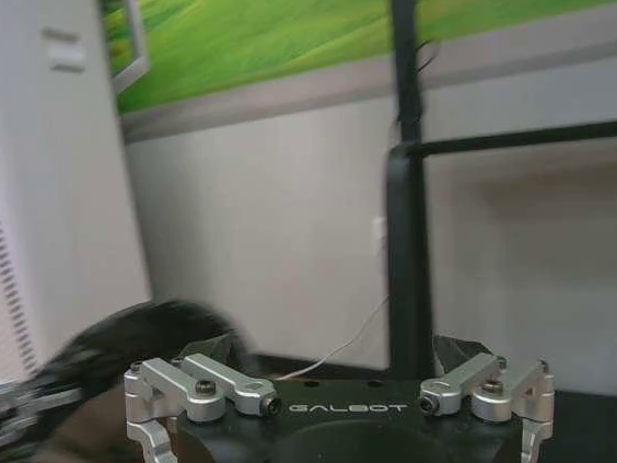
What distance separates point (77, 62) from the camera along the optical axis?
2.830ft

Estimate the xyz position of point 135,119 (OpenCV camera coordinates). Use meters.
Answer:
(-0.504, -0.324, 1.254)

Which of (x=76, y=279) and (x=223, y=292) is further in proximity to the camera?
(x=223, y=292)

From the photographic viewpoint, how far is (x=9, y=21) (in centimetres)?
75.3

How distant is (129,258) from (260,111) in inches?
18.35

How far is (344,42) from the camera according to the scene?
928 mm

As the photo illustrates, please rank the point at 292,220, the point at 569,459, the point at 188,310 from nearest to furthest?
the point at 188,310, the point at 569,459, the point at 292,220

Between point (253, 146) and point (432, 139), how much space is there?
0.45 meters

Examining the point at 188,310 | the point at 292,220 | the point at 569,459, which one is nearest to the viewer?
the point at 188,310

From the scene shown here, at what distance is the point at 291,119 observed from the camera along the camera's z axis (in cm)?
102.2

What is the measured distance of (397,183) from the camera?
0.67 meters

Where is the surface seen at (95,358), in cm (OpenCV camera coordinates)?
(-17.7, 10.5, 35.1)

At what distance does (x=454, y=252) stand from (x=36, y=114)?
855 millimetres

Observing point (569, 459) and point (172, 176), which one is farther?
point (172, 176)

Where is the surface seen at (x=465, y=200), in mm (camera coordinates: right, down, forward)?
(321, -62, 876)

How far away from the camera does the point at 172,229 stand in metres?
1.28

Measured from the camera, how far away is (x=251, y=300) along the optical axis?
3.915 feet

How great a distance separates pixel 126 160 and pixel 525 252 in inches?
43.61

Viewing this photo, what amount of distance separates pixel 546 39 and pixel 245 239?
79.8 centimetres

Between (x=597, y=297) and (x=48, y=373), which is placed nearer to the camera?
(x=48, y=373)

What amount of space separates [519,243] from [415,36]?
44.1 cm

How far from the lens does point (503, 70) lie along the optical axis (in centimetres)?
80.0

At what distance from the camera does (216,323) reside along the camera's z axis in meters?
0.31
